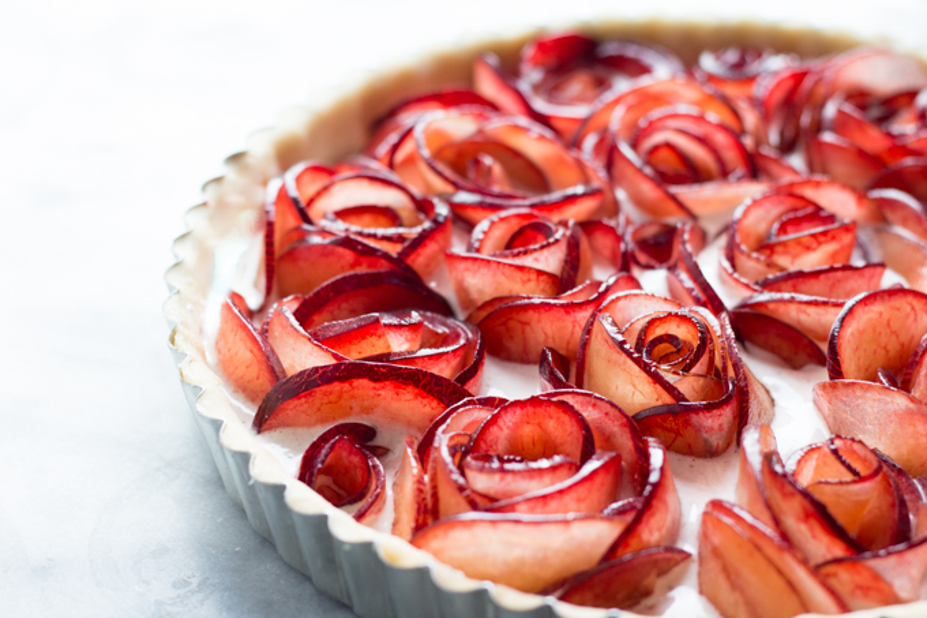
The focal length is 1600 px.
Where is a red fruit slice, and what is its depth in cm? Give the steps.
Location: (357, 396)
Endpoints: (262, 401), (466, 393)
Size in the image = √((466 - 262)² + (401 - 393)²) = 204 px
Actual size ≈ 4.9 cm
Depth = focal length · actual size / size in the image = 1600 · 4.9 / 204 = 38.4 cm
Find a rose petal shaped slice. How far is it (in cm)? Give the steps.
Location: (521, 546)
Endpoints: (412, 543), (619, 532)
Size in the image = √((619 - 412)² + (543 - 532)²) = 207 px
Actual size ≈ 4.5 cm
Depth = focal length · actual size / size in the image = 1600 · 4.5 / 207 = 34.8 cm
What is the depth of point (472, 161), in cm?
49.0
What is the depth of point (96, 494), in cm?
43.3
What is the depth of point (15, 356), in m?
0.49
